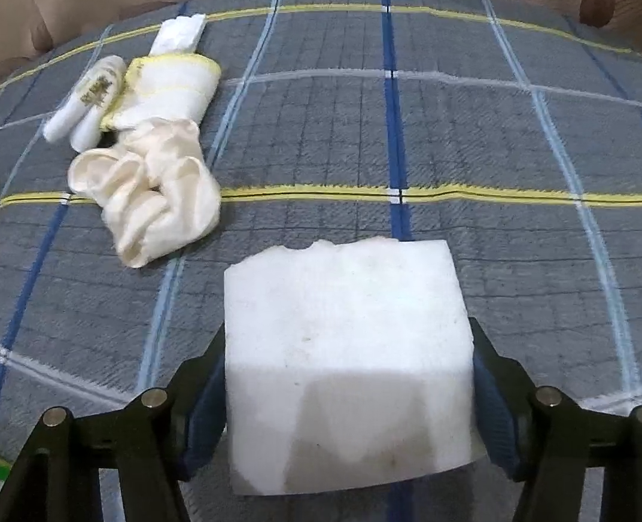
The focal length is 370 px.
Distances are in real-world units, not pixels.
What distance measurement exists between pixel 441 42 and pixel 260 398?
284 mm

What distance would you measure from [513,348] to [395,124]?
139 millimetres

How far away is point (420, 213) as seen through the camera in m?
0.168

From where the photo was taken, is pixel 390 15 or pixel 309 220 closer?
pixel 309 220

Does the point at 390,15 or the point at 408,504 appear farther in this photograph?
the point at 390,15

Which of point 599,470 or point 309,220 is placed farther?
point 309,220

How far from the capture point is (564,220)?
0.514 feet

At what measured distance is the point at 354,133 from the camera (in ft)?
0.656

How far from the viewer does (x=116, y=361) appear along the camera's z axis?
0.144 metres

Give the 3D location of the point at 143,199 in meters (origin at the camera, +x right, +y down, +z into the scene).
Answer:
(-0.083, -0.027, 0.156)

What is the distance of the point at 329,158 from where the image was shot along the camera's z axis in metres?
0.191

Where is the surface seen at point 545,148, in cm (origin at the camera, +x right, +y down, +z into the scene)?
(13.4, -6.5, 18.3)

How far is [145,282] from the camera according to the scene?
0.164 metres

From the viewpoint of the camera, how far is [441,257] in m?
0.109

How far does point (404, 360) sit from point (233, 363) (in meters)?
0.046

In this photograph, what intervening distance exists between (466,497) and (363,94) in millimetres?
224

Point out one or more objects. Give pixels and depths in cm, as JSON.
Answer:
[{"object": "cream scrunchie", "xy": [155, 199], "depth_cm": 15.8}, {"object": "small white roll", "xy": [84, 109], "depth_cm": 18.7}, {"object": "white sponge block", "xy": [347, 331], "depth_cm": 9.9}]

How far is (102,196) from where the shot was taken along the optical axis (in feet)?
0.501
